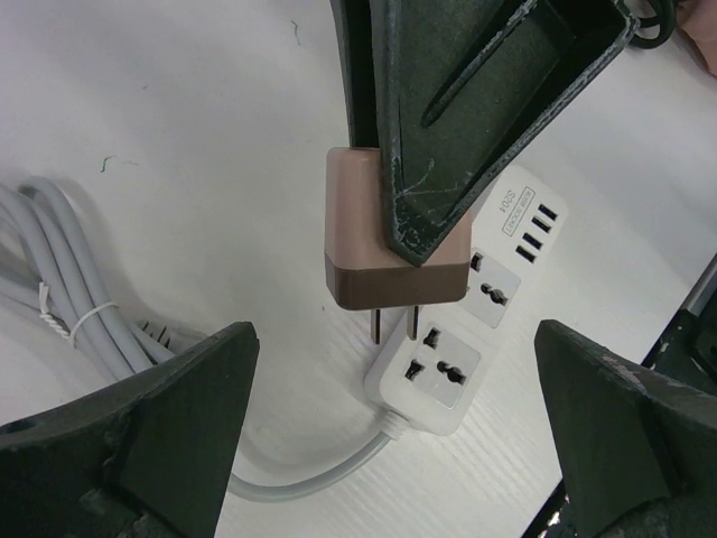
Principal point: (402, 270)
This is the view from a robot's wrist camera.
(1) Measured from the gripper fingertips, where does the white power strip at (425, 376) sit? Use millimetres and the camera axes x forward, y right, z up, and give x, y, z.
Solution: 96, 14, -35
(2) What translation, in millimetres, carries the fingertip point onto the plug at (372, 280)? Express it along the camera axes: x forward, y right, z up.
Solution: -15, -6, 16
